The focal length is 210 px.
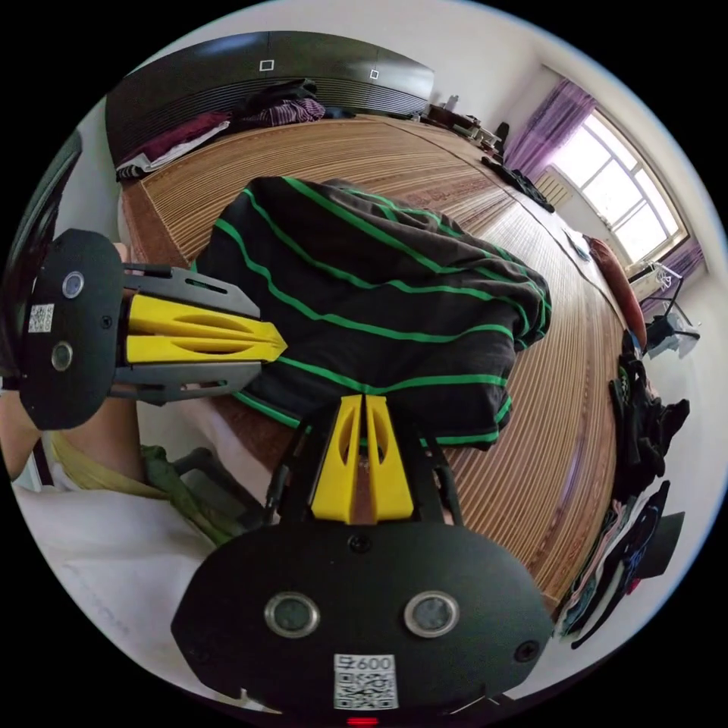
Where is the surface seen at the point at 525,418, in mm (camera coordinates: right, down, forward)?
(237, 69, 246)

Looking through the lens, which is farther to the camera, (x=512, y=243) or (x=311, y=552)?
(x=512, y=243)

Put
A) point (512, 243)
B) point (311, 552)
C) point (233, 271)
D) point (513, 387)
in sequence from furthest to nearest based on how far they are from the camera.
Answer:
1. point (512, 243)
2. point (513, 387)
3. point (233, 271)
4. point (311, 552)

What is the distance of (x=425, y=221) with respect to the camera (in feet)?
0.78

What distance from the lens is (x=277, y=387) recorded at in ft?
0.56

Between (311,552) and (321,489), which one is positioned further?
(321,489)

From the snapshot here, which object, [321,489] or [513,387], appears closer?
[321,489]

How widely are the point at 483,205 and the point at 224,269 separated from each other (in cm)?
65.6

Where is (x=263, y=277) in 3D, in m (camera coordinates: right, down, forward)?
(-0.098, -0.094, 0.195)

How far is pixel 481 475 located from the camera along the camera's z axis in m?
0.21

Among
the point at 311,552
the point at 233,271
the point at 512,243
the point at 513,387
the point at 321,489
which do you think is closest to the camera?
the point at 311,552

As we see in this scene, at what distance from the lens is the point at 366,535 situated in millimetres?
45

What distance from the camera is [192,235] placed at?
0.722 ft

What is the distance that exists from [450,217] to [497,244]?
0.408 ft

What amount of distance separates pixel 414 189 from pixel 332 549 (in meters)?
0.57

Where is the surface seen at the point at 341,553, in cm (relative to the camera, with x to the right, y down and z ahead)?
(-0.4, 4.5, 4.1)

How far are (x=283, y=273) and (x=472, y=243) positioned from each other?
10.30 inches

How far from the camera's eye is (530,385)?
267 millimetres

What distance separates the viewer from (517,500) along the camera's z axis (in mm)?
205

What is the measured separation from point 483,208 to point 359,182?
352mm

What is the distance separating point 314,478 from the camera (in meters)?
0.07

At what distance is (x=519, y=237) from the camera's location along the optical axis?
422 mm

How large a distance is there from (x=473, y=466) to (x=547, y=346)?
289 mm
